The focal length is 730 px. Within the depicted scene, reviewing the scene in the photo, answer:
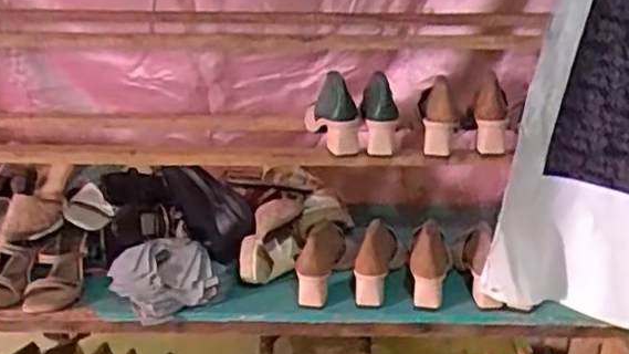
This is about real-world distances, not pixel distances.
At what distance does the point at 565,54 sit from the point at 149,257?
0.804m

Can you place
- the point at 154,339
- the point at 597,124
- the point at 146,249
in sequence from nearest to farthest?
the point at 597,124, the point at 146,249, the point at 154,339

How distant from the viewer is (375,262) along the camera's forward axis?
1365mm

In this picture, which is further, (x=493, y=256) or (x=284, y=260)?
(x=284, y=260)

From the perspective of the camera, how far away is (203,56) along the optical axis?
1439 millimetres

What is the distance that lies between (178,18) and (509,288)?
76.3cm

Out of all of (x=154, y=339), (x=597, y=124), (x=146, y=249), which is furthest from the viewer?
(x=154, y=339)

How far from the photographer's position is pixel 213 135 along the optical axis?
152.0 centimetres

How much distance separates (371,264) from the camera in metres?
1.370

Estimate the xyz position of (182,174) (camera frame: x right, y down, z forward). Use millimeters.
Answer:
(-245, -5, 1356)

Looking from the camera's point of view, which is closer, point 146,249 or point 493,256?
point 493,256

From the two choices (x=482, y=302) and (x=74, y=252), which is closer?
(x=482, y=302)

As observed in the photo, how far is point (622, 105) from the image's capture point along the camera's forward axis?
3.970 feet

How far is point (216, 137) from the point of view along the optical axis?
5.003 ft

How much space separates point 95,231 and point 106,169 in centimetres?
12.9

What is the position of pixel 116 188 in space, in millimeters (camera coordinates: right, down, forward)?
(-391, 23, 1442)

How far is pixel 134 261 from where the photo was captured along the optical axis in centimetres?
134.2

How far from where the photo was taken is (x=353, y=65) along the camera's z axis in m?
1.523

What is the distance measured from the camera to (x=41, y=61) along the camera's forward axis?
59.92 inches

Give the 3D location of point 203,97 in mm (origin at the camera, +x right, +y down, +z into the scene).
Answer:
(-249, -178, 1639)

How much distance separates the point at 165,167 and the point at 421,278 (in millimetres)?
508

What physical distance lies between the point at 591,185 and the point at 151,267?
2.573 ft

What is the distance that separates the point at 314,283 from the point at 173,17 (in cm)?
55.0
